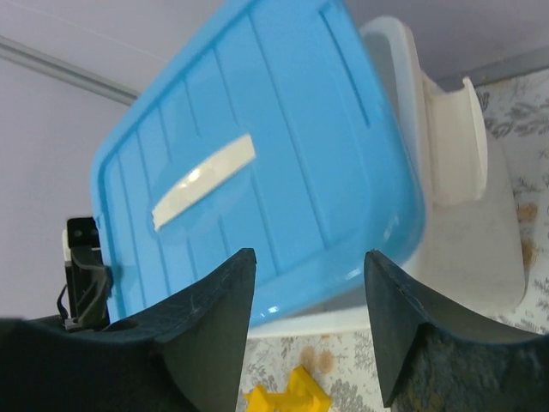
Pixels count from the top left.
If I'm looking through this camera, how far away is the spot at 537,94 in centimetres? Number only.
Answer: 32.8
If I'm looking through this camera, how far away is the spot at 539,137 in centimetres? Number only.
Answer: 31.6
If I'm looking through this camera, how far away is the spot at 33,275 in centimetres? Number only.
Answer: 73.1
If I'm looking through this camera, how far away is the spot at 90,119 in centimetres? Number only.
Answer: 77.3
If I'm looking through this camera, how far away is the spot at 98,196 in centimetres? Number only.
Answer: 40.9
